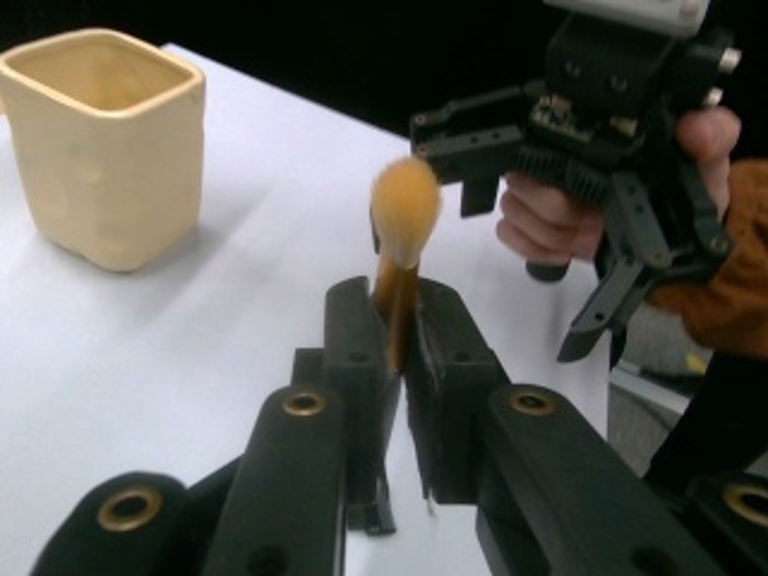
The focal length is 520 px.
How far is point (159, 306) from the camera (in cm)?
30.9
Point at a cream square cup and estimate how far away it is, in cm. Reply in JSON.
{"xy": [104, 97], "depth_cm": 32.1}
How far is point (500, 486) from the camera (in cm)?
7.1
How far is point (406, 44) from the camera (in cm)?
78.2
